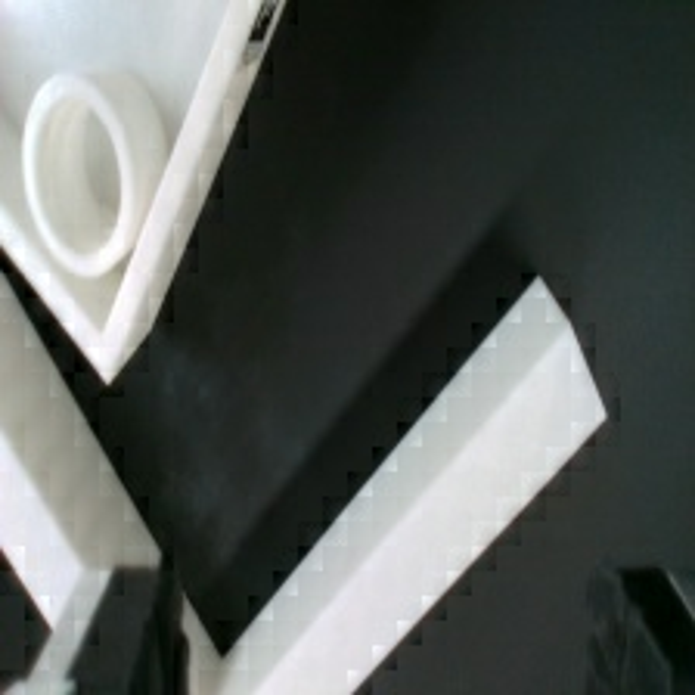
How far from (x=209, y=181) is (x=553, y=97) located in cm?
11.2

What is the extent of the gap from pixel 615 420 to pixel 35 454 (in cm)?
19.8

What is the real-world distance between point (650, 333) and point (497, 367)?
58 mm

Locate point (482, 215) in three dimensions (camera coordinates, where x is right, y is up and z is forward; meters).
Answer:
(0.043, 0.024, 0.164)

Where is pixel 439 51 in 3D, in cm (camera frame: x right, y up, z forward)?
(2.7, 5.2, 15.5)

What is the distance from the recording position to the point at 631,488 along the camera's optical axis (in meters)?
0.179

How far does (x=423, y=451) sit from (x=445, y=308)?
0.096ft

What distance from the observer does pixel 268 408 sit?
180 mm

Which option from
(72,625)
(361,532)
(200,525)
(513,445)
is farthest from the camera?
(200,525)

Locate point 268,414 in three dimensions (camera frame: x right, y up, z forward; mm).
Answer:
(-31, -15, 181)

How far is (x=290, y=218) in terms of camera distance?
167 millimetres

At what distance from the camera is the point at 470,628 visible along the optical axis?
0.634 ft

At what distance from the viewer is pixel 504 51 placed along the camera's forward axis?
0.506ft

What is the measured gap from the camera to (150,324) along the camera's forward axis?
17.1 cm

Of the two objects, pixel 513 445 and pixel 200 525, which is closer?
pixel 513 445

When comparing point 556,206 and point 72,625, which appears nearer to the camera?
point 72,625

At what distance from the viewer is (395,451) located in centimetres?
17.7

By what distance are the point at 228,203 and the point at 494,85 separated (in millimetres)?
90

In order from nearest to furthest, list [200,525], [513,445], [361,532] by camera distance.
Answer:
1. [513,445]
2. [361,532]
3. [200,525]

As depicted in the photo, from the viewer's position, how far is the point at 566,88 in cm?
15.5

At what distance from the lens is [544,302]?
15.2 centimetres

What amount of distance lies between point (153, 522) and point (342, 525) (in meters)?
0.074
